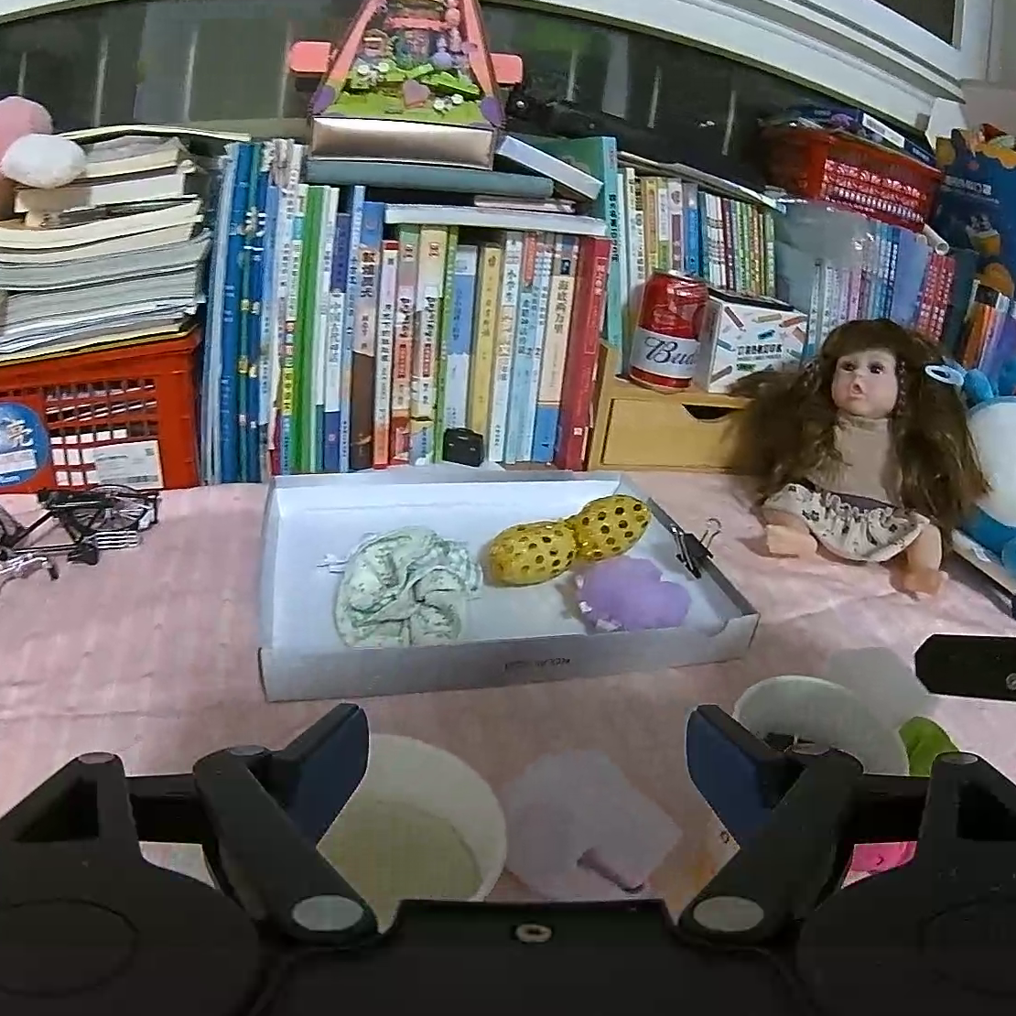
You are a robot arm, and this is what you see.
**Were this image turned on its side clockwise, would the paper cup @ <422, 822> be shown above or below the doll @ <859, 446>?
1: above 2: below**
1

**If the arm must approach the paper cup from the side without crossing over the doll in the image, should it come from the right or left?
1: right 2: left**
2

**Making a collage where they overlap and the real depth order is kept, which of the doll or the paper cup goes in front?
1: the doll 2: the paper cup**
2

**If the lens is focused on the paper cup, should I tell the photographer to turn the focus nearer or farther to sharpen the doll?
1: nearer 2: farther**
2

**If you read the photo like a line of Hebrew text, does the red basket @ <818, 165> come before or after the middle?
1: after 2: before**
2

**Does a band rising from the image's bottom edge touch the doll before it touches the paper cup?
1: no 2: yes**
1

